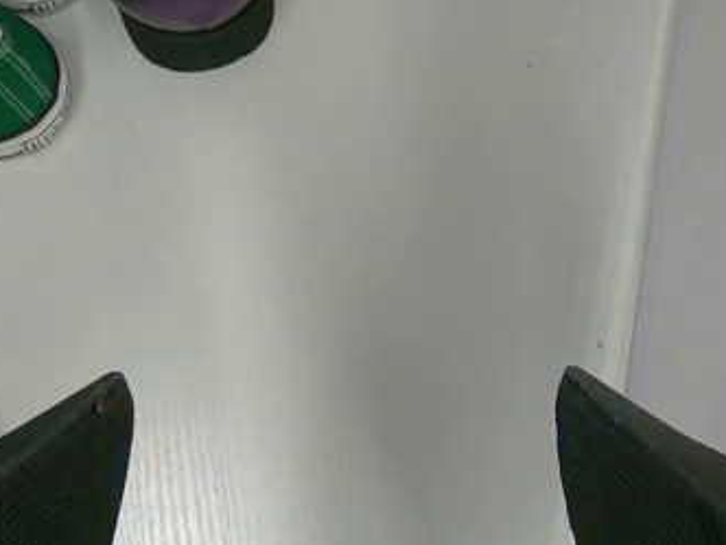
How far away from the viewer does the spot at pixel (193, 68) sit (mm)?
404 millimetres

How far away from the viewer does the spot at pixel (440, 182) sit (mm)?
406 millimetres

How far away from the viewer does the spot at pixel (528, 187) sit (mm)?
409 millimetres

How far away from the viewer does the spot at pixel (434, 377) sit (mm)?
391 millimetres

